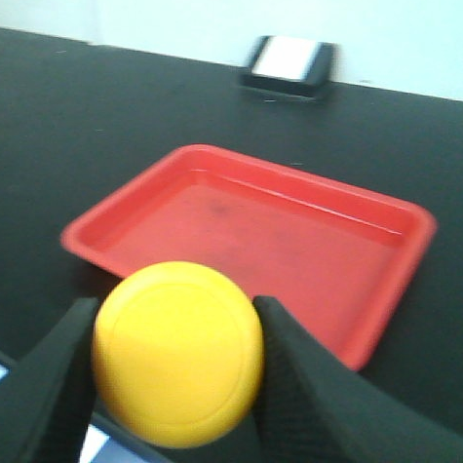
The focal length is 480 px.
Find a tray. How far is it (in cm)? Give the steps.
Pixel: (332, 248)
Endpoints: (127, 184), (402, 294)
Apparent size = √((402 - 127)² + (294 - 184)²) = 296 px
Real size ≈ 33.0 cm
Distance from the camera = focal length · real size / apparent size = 480 · 33.0 / 296 = 53.5 cm
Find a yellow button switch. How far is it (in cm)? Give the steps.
Pixel: (178, 361)
Endpoints: (93, 354), (262, 354)
Apparent size = 262 - 93 = 169 px
Real size ≈ 3.6 cm
Distance from the camera = focal length · real size / apparent size = 480 · 3.6 / 169 = 10.2 cm
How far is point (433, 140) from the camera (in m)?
0.71
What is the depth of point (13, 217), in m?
0.62
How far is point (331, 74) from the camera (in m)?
0.90
